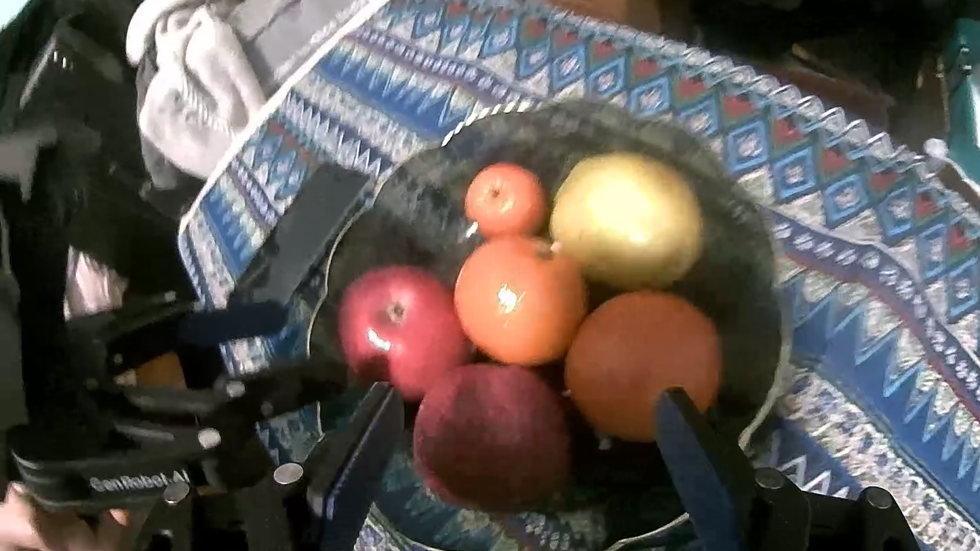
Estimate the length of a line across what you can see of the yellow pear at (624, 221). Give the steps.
Actual size: about 7.4 cm
Edges: (549, 221), (704, 221)
Size in the image = 704 - 549 = 155 px
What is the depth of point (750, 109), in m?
0.22
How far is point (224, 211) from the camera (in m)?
0.36
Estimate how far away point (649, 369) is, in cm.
15.2
